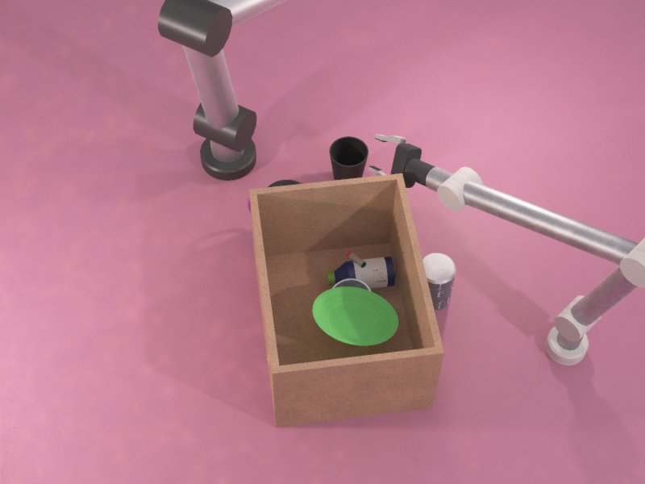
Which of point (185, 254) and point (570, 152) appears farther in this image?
point (570, 152)

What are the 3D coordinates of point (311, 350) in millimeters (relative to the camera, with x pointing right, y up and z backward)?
(-21, -214, -2052)

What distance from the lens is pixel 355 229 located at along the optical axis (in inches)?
84.34

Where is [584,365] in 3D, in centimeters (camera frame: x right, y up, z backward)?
(51.3, -24.3, -204.2)

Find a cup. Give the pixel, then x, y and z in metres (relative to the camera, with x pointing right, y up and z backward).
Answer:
(348, 157), at (0.057, 0.185, -2.282)

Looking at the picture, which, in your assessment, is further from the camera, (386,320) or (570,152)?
(570,152)

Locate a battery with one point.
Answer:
(355, 259)

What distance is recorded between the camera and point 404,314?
6.894 ft

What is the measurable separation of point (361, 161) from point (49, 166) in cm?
69.3

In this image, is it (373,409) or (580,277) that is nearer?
(373,409)

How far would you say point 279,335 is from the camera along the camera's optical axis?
6.792 ft

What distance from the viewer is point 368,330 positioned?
78.54 inches

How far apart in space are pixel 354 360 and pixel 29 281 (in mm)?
752

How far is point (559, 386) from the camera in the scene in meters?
2.02

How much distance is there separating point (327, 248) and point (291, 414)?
0.41 metres

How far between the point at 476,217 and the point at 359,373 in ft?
1.88

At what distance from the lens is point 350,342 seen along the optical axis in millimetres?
1938

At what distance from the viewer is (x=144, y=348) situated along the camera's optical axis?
2055 mm

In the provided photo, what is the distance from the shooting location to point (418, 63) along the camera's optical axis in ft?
8.21
